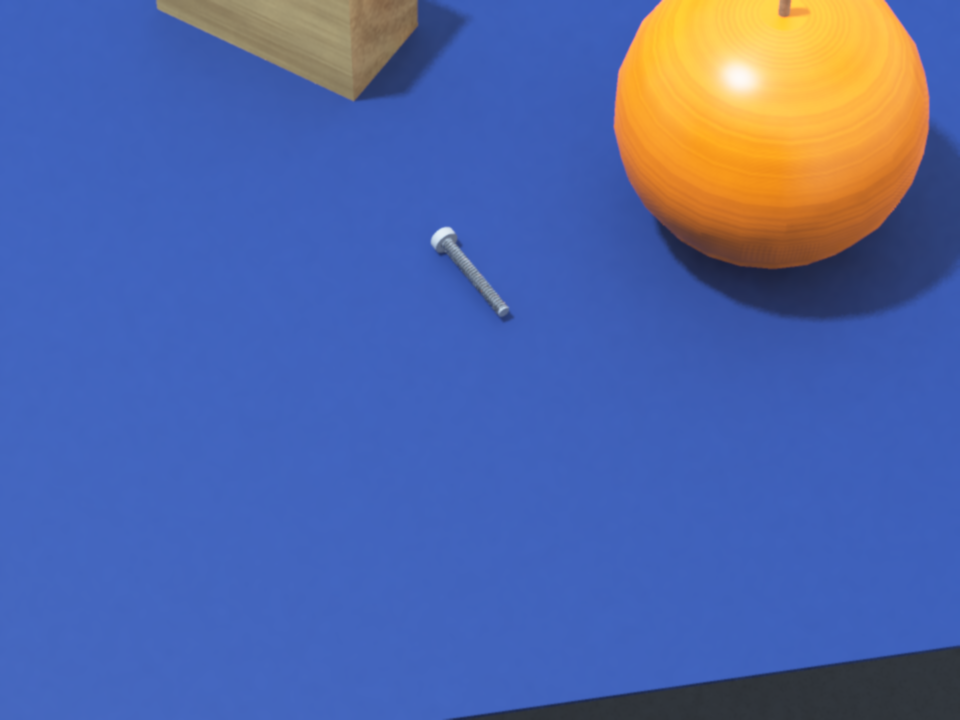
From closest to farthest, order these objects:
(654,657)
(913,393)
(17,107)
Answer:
(654,657), (913,393), (17,107)

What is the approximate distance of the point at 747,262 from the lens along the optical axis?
61.1cm

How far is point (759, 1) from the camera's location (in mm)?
593

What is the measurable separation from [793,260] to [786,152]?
0.032m

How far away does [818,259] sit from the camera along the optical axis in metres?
0.614

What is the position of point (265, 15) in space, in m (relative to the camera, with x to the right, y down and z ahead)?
(-0.049, -0.079, 0.653)

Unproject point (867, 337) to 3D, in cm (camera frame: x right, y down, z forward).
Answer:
(8.4, -0.5, 61.9)

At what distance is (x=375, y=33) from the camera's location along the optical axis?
653mm

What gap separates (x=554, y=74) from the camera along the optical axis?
664mm

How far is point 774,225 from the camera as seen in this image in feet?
1.949

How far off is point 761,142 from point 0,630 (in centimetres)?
18.4

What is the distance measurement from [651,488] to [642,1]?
0.139 meters

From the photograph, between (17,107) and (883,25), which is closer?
(883,25)

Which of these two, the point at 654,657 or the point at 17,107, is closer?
the point at 654,657

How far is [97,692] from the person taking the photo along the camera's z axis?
1.859 ft

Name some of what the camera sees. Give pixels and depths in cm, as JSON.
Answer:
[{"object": "bolt", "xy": [449, 246], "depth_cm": 62.9}]

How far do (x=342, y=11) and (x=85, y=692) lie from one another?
0.167m

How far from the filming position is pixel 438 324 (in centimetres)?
62.1
